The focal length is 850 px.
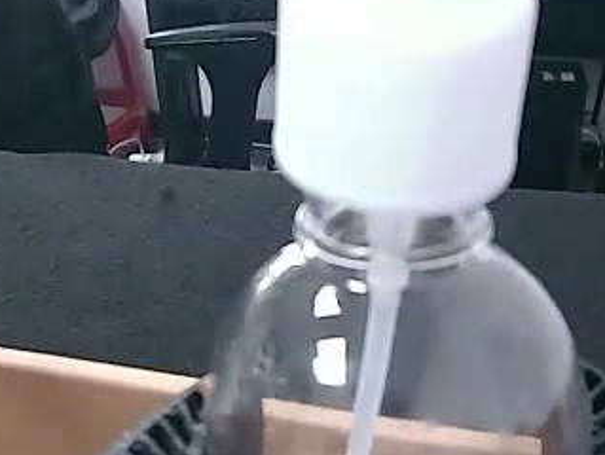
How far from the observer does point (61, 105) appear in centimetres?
92.0

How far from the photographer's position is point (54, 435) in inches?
7.00

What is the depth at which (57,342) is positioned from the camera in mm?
239

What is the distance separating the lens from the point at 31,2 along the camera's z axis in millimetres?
862

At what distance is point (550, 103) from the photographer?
1.513m

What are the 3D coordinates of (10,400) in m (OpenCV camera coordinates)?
(-0.058, 0.035, 0.177)

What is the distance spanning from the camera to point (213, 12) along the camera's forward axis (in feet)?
3.742

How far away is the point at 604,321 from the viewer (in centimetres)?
22.6

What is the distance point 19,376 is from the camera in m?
0.174

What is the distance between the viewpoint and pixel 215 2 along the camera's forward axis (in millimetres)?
1128
